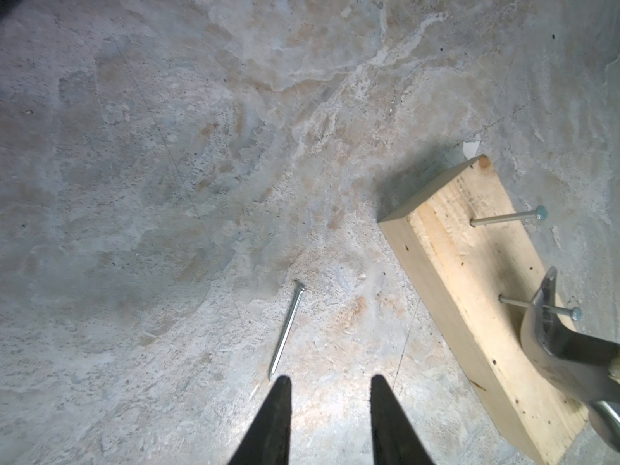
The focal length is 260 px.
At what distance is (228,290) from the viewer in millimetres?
170

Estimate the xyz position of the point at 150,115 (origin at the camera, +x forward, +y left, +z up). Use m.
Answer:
(0.169, 0.097, 0.067)

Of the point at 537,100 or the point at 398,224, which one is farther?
the point at 537,100

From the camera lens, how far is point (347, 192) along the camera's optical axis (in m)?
0.191

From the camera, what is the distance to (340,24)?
0.653 ft

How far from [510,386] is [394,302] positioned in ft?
0.293

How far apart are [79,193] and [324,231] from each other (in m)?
0.144

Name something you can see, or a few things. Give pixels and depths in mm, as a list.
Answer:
- wood block (457,273): 161 mm
- nail (514,302): 161 mm

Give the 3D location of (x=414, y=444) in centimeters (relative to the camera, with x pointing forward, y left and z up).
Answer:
(6.1, -2.6, -4.9)

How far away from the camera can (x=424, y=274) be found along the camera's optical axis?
0.570 feet

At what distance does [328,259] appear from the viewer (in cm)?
18.5

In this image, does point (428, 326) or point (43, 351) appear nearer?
point (43, 351)

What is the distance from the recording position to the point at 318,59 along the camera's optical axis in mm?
194

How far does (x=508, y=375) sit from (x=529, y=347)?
2.3 cm

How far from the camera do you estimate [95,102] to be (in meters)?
0.163

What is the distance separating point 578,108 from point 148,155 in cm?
39.1

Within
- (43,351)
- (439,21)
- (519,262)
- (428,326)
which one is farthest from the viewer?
(439,21)

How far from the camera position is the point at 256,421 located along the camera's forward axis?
0.073 m
